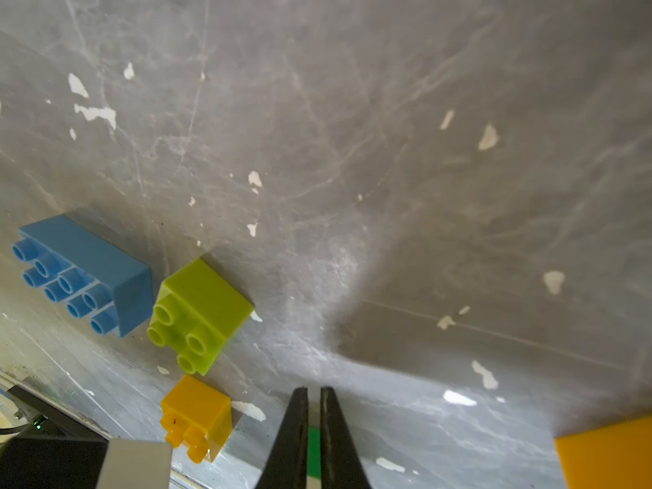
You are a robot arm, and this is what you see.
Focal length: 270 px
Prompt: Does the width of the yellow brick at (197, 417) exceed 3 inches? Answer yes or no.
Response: No

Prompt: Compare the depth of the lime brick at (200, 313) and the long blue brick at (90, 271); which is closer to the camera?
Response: lime brick

